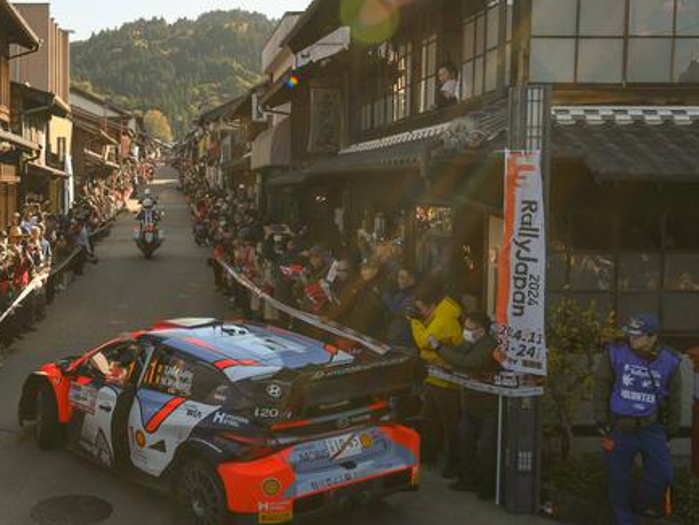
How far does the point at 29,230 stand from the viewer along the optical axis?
25819 mm

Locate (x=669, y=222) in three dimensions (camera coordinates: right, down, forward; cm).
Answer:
(348, -41, 1168)

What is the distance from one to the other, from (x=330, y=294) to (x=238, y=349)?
821 centimetres

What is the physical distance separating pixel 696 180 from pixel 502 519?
12.8ft

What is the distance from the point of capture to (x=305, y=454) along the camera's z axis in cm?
834

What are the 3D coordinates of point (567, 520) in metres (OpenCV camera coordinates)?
(1.96, 2.35, 9.36)

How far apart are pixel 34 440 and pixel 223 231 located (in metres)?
22.1

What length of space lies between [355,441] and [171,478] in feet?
5.60

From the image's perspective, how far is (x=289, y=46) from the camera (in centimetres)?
2235

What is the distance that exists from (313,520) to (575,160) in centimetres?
453

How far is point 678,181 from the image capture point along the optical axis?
11179mm

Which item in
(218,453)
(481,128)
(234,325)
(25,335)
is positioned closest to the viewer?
(218,453)

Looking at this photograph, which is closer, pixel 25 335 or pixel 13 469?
pixel 13 469

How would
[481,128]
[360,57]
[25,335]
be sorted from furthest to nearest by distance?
[360,57]
[25,335]
[481,128]

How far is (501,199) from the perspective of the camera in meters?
11.3

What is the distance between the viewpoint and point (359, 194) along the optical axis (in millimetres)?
23241

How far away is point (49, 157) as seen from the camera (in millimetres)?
43623

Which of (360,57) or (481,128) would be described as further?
(360,57)

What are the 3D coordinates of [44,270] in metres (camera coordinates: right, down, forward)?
(-6.75, 0.20, 22.37)

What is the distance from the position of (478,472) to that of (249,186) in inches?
1838

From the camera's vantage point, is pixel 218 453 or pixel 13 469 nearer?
pixel 218 453

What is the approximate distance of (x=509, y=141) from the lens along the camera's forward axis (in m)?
9.54

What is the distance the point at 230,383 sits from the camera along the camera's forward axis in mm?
8590
